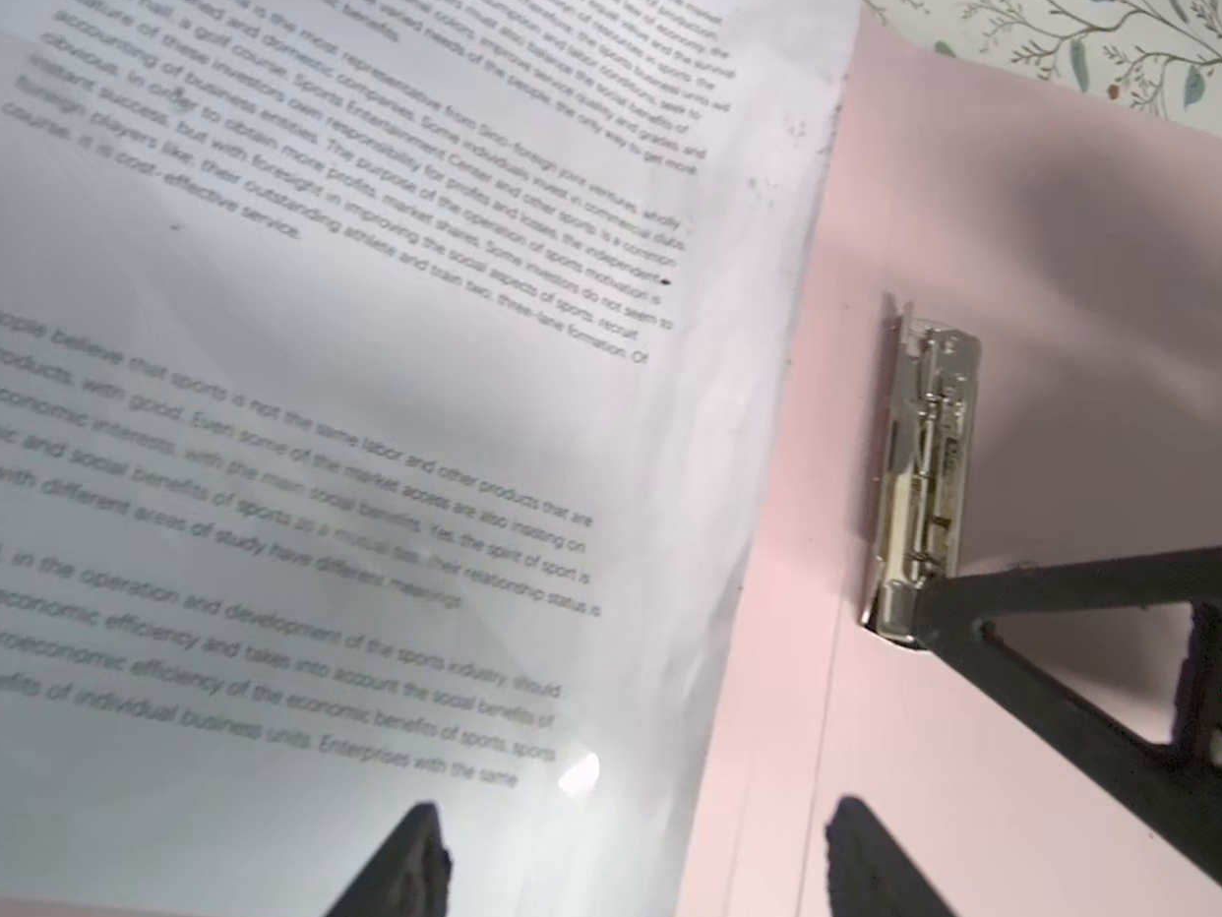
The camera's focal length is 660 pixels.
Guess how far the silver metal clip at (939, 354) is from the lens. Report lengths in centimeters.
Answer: 21.6
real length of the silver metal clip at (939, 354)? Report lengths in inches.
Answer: 3.8
